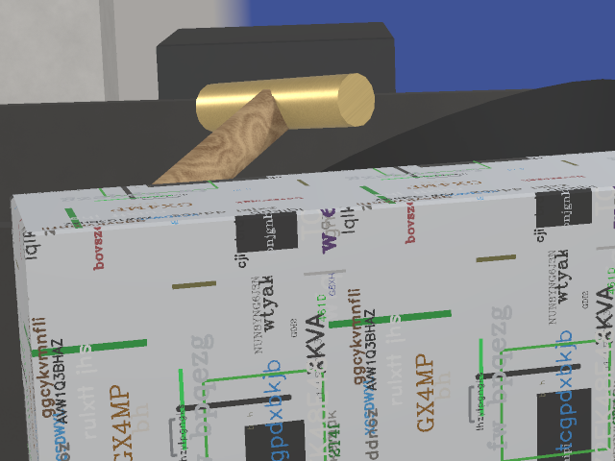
**How far is point (585, 357) from where the picture was taken?**
14.9in.

**Camera distance of point (87, 284)?**
13.6in.

**Point (594, 222) is how far from point (63, 344)?**
5.1in.

**Next: point (63, 344) or point (104, 2), which is closer to the camera?**
Point (63, 344).

**Is point (277, 253) out past 10in from the camera? Yes or no?**
Yes.

**Is point (34, 307) nearer than 30in to the camera or not? Yes or no?**
Yes.

